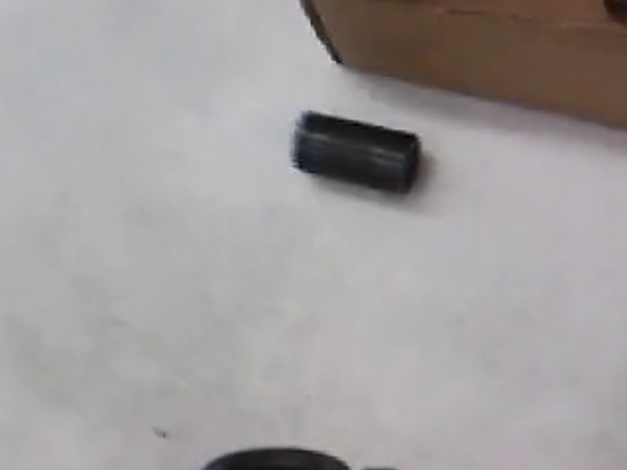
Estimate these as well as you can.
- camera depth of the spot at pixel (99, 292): 11.8 in
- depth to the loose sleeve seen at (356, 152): 11.0 in
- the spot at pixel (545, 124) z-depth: 11.0 in
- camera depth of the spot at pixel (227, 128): 11.9 in
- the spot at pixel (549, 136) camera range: 11.0 in
